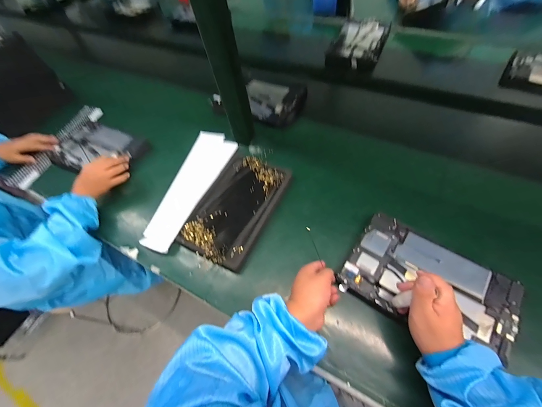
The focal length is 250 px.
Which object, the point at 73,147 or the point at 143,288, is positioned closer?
the point at 73,147

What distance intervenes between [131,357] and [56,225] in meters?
0.891

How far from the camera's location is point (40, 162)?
0.710 metres

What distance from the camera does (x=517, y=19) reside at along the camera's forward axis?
915mm

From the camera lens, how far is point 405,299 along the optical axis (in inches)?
13.91

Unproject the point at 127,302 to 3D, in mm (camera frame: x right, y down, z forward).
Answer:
(-728, 504, 1284)

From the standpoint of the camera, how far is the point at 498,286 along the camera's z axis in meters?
0.385

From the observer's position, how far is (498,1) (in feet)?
3.026

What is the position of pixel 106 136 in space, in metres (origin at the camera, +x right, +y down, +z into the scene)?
(-0.451, -0.183, 0.692)

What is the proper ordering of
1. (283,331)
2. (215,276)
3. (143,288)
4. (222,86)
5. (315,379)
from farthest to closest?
(143,288)
(222,86)
(215,276)
(315,379)
(283,331)

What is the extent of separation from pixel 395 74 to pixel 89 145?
1.137 m

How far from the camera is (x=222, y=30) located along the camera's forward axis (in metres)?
0.418

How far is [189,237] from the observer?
19.88 inches

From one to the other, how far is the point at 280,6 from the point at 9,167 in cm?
125.9

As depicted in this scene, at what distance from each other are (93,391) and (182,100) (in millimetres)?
1255

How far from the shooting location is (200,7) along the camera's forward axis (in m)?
0.388

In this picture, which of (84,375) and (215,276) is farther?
(84,375)

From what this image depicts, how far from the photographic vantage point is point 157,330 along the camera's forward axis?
121.6 centimetres

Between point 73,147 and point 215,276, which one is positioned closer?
point 215,276

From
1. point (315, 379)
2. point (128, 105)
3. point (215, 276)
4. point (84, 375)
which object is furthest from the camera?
point (84, 375)

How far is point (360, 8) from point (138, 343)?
189.0 cm

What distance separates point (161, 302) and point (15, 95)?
1050 mm

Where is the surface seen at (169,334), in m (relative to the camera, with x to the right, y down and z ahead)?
(-0.490, 0.637, 1.223)
